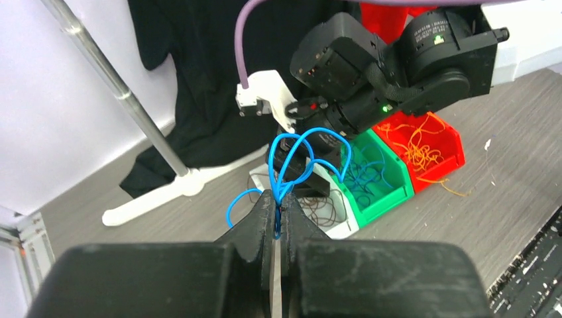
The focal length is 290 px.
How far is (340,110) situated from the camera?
0.300 m

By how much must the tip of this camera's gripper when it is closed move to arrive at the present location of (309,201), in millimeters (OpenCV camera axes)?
(58, 61, 411)

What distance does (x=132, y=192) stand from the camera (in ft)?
2.055

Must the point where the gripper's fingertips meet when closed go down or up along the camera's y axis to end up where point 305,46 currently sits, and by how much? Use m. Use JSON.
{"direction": "up", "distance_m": 0.123}

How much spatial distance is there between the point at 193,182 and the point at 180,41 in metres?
0.284

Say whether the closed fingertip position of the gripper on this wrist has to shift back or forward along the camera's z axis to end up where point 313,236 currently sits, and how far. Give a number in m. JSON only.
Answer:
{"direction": "back", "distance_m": 0.067}

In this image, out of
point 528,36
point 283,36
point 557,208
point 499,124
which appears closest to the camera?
point 528,36

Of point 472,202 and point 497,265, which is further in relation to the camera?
point 472,202

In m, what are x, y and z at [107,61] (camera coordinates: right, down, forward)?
(-0.231, -0.132, 0.378)

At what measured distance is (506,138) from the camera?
58.0 centimetres

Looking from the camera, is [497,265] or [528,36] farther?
[497,265]

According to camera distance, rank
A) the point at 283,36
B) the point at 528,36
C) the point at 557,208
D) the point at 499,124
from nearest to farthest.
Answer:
the point at 528,36, the point at 283,36, the point at 557,208, the point at 499,124

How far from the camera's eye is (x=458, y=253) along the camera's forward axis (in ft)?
0.112

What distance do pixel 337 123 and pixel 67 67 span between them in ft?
1.726

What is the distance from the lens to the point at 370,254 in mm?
34

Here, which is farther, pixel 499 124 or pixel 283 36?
pixel 499 124

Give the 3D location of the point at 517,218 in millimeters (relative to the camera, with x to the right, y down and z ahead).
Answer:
(415, 102, 497)

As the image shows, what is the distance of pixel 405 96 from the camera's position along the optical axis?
0.252 meters

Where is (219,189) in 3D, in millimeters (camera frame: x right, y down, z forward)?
(-131, 60, 608)

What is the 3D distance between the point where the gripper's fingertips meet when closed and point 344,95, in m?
0.161

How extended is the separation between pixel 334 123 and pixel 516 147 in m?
0.487

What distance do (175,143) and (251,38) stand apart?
1.005 feet

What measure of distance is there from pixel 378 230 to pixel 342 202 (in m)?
0.100

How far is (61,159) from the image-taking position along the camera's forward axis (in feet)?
2.046

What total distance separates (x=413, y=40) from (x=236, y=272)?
273mm

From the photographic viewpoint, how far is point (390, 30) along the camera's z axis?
2.023 ft

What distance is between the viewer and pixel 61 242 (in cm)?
58.9
